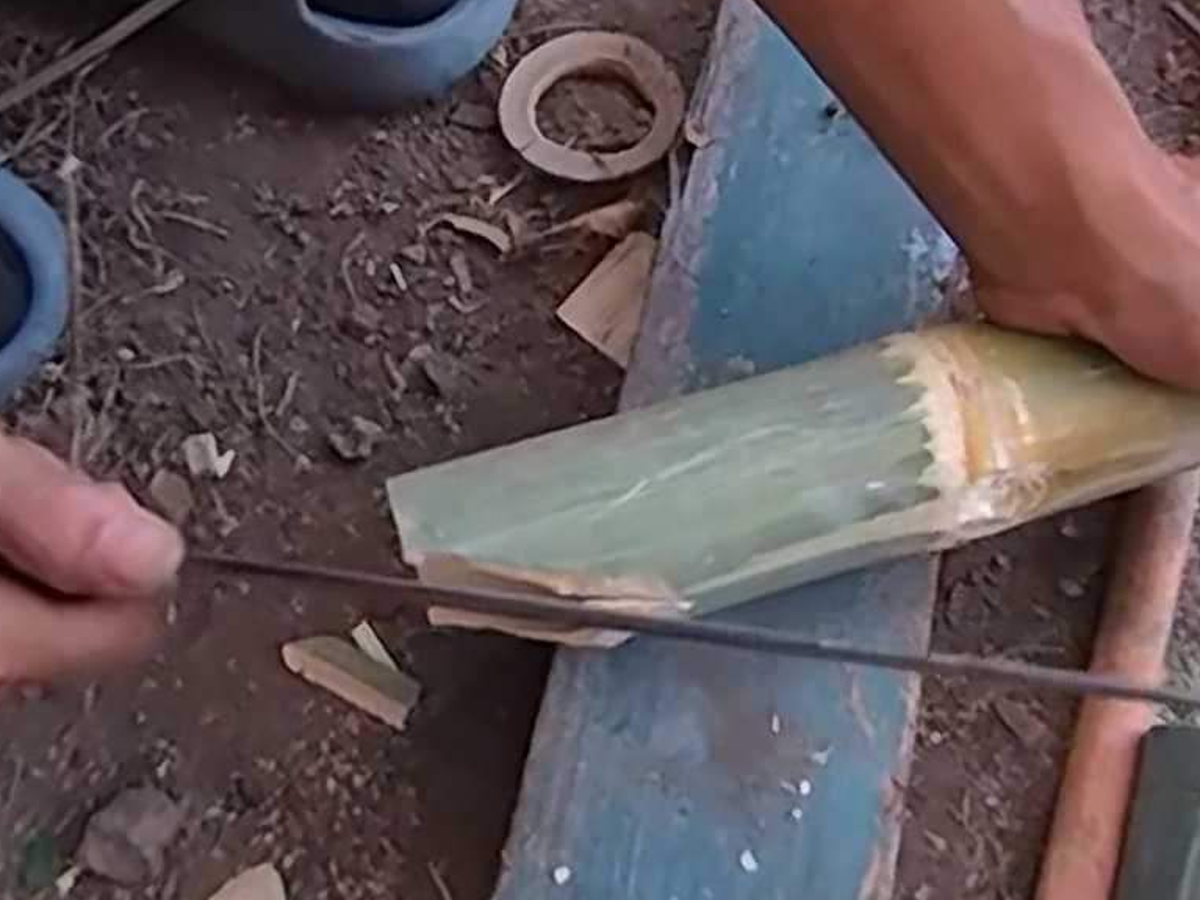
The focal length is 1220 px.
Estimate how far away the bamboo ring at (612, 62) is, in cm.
48.1
